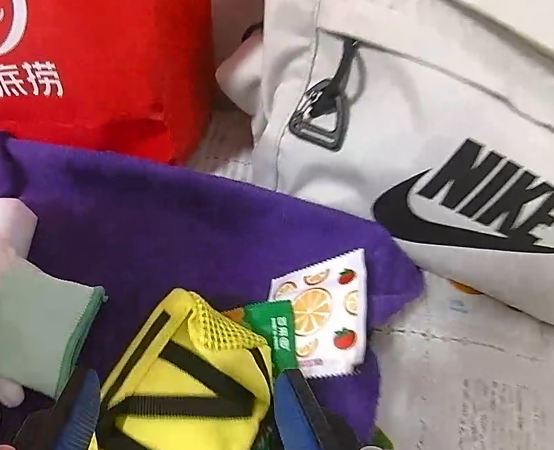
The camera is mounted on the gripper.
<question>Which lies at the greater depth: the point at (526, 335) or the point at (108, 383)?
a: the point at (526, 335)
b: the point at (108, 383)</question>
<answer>a</answer>
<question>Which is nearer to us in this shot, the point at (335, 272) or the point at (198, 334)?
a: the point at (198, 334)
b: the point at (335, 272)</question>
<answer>a</answer>
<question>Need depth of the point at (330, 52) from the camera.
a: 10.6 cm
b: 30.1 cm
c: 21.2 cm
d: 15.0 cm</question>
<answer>c</answer>
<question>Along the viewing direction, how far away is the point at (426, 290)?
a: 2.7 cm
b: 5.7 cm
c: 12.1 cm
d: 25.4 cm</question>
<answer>d</answer>
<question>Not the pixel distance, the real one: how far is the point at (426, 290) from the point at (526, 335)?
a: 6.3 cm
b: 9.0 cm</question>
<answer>b</answer>
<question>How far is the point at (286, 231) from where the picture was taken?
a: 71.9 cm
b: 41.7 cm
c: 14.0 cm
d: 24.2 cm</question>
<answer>d</answer>
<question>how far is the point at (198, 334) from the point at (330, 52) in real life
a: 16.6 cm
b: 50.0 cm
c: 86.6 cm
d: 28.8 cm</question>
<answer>a</answer>
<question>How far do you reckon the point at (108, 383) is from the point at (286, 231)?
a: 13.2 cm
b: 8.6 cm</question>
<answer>a</answer>
